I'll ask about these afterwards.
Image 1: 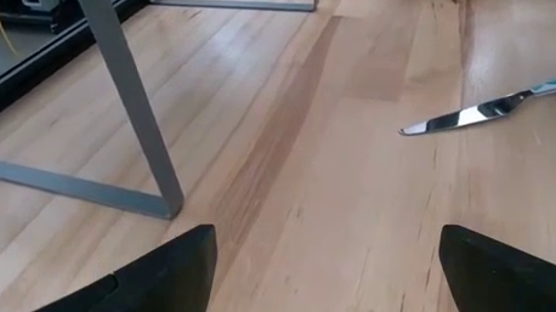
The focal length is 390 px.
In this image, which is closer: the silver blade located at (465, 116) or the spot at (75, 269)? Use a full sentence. Of the silver blade located at (465, 116) and the spot at (75, 269), the lower depth value goes to the spot at (75, 269).
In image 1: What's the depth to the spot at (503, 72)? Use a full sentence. From where the picture was taken, the spot at (503, 72) is about 32.3 centimeters away.
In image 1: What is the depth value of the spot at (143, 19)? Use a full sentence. The range from the camera to the spot at (143, 19) is 48.8 centimeters.
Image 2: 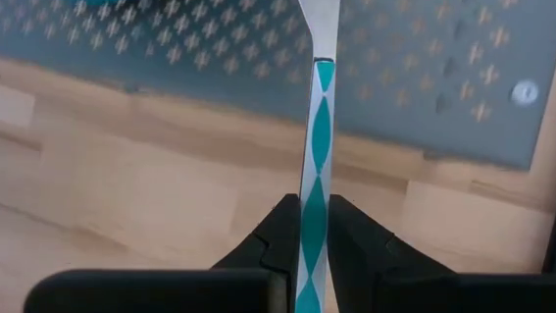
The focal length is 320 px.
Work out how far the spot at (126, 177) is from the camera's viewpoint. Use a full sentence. The spot at (126, 177) is at a depth of 35.1 centimeters.
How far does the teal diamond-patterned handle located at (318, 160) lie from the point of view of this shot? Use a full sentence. The teal diamond-patterned handle located at (318, 160) lies at roughly 9.9 centimeters from the camera.
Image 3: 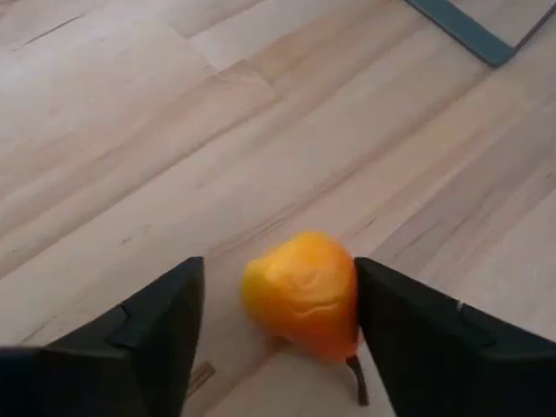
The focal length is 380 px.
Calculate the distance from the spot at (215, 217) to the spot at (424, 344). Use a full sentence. A string stretched from the spot at (215, 217) to the spot at (424, 344) would measure 7.2 centimeters.
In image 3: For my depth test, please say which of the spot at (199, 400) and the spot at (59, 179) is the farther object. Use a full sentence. Given the spot at (199, 400) and the spot at (59, 179), the farther one from the lens is the spot at (59, 179).
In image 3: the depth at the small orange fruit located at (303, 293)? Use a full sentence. The small orange fruit located at (303, 293) has a depth from the camera of 9.3 centimeters.
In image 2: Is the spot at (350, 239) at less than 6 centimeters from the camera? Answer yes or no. No.
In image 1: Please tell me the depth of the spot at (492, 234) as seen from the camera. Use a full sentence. The z-distance from the camera to the spot at (492, 234) is 20.8 centimeters.
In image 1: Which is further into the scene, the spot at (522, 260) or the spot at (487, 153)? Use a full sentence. Depth comparison of the spot at (522, 260) and the spot at (487, 153): the farther is the spot at (487, 153).
